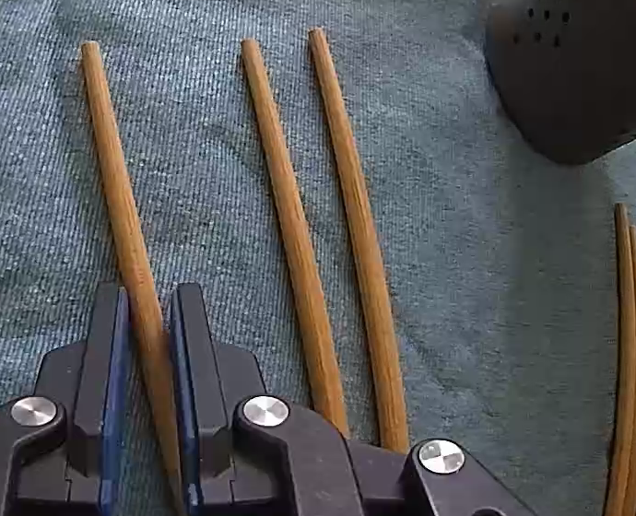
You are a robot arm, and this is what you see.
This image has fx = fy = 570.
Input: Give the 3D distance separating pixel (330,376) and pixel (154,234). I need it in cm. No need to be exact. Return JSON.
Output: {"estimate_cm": 6}
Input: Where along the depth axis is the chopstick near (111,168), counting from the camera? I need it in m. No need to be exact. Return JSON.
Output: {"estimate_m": 0.13}
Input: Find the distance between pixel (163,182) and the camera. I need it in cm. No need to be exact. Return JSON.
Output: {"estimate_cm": 14}
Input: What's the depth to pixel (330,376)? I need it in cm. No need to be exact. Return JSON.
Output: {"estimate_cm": 14}
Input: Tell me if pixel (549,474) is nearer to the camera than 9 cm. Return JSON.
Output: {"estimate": false}
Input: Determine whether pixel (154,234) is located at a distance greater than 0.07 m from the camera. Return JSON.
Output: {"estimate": true}
